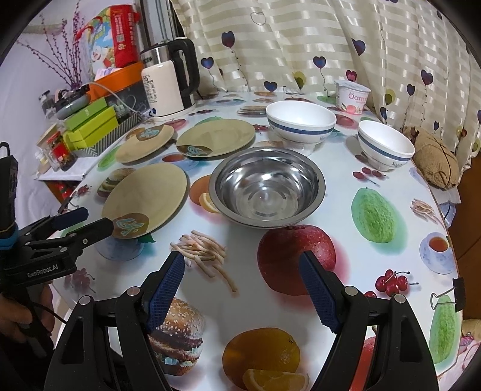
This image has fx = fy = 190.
Which sits further from the lens, the small white bowl seen at [293, 115] or the steel bowl seen at [259, 188]?
small white bowl
10 in of clearance, enough for the steel bowl seen at [259, 188]?
yes
How much distance separates the camera from the yogurt cup seen at [351, 99] (inches)?
15.2
